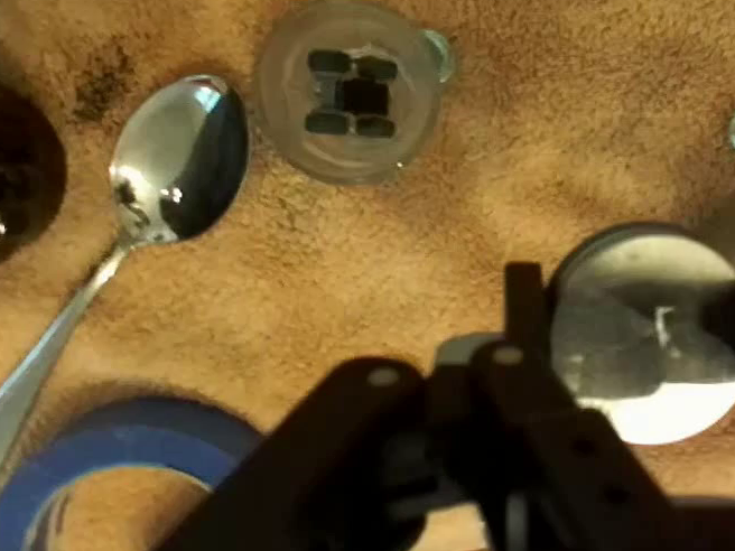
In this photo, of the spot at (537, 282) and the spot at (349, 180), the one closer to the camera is the spot at (537, 282).
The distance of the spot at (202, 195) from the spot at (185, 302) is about 4.5 cm.
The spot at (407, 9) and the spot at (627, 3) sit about 7.5 cm from each other.
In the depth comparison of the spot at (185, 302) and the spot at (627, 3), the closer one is the spot at (627, 3).
